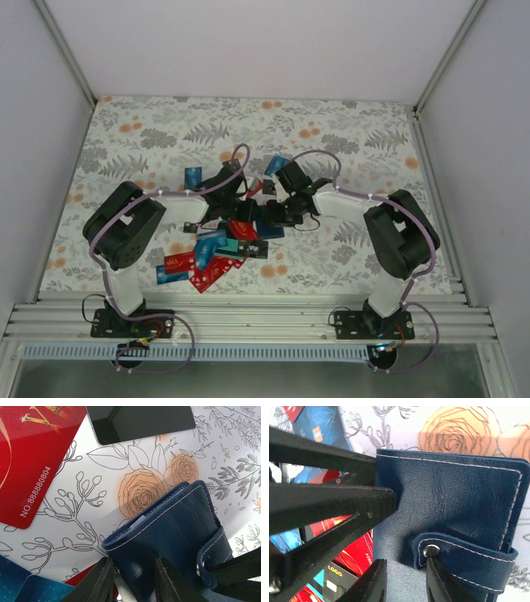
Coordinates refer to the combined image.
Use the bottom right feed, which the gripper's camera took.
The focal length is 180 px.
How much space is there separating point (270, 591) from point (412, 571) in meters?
0.065

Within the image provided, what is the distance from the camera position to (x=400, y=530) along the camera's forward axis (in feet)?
0.305

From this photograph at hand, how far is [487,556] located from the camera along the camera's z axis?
7.1 centimetres

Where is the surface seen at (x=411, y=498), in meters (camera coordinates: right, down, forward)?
(0.006, -0.002, 0.085)

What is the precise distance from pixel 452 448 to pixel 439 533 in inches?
1.58

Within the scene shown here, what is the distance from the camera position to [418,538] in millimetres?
85

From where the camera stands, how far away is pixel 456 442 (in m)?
0.079

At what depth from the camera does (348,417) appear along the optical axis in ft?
0.341

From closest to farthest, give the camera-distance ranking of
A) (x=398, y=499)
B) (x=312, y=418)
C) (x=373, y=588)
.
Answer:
1. (x=373, y=588)
2. (x=398, y=499)
3. (x=312, y=418)

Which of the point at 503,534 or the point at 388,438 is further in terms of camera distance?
the point at 388,438

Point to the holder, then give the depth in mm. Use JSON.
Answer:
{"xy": [452, 496], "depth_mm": 74}

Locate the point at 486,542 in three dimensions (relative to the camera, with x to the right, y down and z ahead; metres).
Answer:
(0.036, 0.016, 0.071)

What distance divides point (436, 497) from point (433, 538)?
0.75 inches

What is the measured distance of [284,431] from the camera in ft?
0.246

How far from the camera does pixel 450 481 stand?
0.074 metres

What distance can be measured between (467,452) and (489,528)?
35mm

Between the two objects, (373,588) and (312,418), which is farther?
(312,418)

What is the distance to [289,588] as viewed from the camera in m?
0.081
